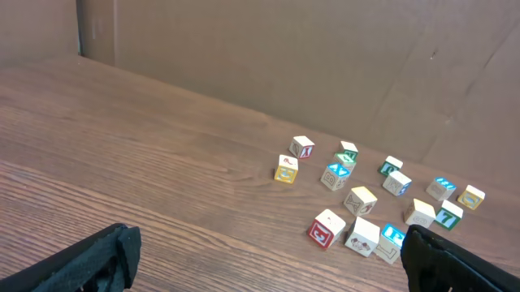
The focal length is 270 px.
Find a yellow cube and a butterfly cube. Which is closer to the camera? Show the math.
Yellow cube: at (470, 199), depth ≈ 49.3 cm
Butterfly cube: at (327, 226), depth ≈ 30.8 cm
Depths: 30.8 < 49.3
Answer: butterfly cube
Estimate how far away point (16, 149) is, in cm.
32.6
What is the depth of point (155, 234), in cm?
27.6
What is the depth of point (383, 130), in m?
0.609
